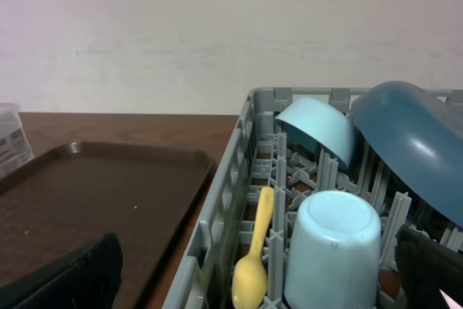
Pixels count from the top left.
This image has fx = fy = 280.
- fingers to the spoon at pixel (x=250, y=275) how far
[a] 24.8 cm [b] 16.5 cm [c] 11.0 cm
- b
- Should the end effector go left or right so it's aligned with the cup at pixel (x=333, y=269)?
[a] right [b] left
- a
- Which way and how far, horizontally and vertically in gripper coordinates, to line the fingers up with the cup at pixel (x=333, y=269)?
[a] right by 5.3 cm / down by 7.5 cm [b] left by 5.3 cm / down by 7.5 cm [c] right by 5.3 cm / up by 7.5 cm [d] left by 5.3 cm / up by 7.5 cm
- a
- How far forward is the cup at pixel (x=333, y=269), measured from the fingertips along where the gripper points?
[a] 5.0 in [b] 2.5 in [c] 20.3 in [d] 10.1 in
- b
